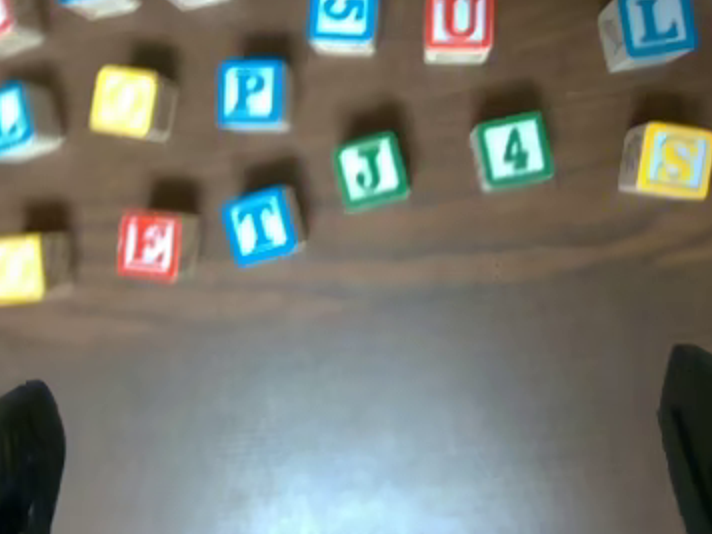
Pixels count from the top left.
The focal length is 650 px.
In the left-right direction, the yellow cube at (669, 151) is displaced from the claw by 14cm to the right.
Distance from the fingertips to the yellow block at (15, 251): 28cm.
For the fingertips to be even with the yellow cube at (669, 151), the arm must advance 19cm.
